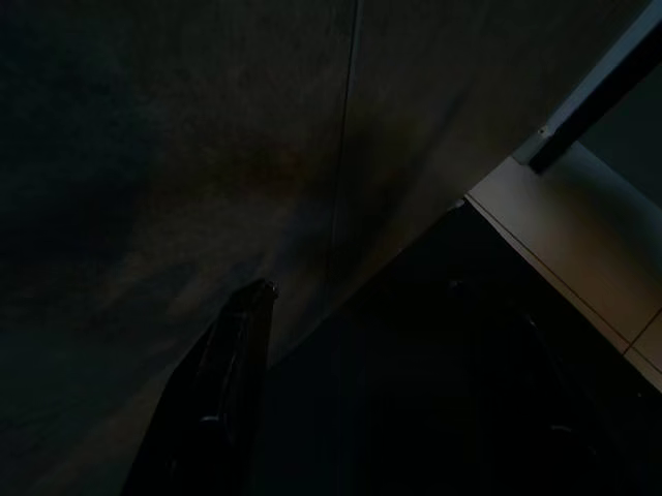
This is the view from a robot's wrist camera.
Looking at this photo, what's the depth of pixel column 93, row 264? 12.5 cm.
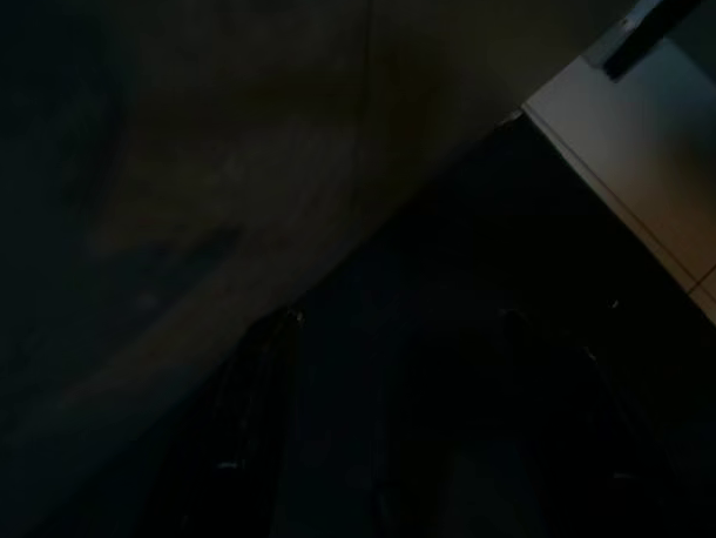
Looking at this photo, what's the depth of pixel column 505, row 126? 81.9 cm.
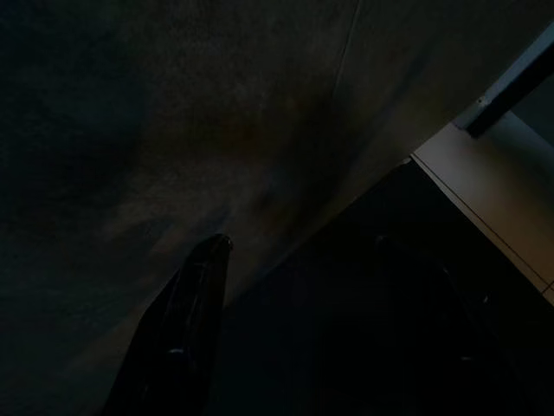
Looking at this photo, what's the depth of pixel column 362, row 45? 16.6 cm.
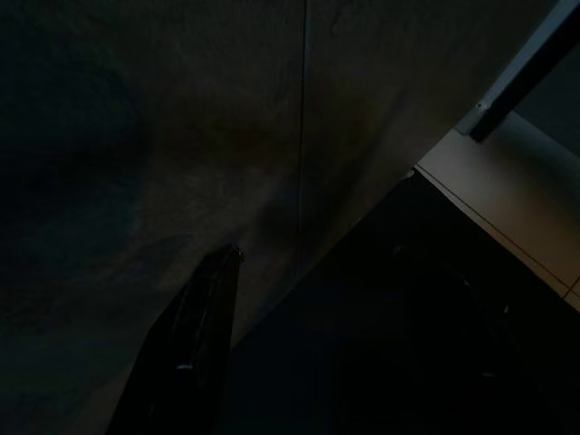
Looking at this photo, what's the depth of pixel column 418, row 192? 85.5 cm.
